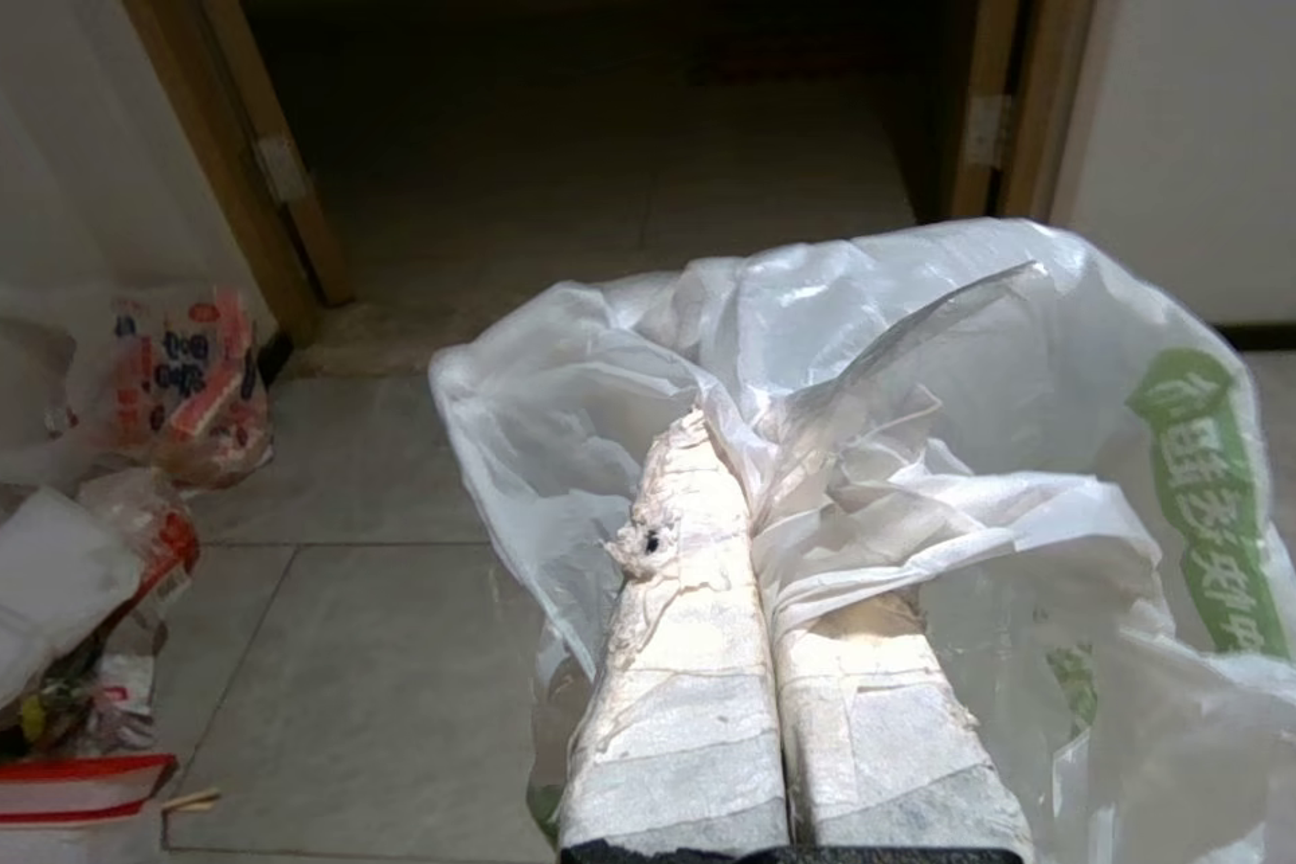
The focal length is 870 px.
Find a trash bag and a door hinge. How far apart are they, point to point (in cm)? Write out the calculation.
Trash bag: pixel (145, 354), depth: about 112.9 cm
Door hinge: pixel (986, 109), depth: about 122.9 cm
Difference in the image plane: about 119.2 cm
Depth difference = 122.9 - 112.9 = 10.0 cm
Total distance = sqrt(difference in the image plane^2 + depth difference^2) = sqrt(119.2^2 + 10.0^2) = 119.6 cm
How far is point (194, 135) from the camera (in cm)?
122.7
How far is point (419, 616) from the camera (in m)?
1.042
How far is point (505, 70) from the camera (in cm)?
242.2
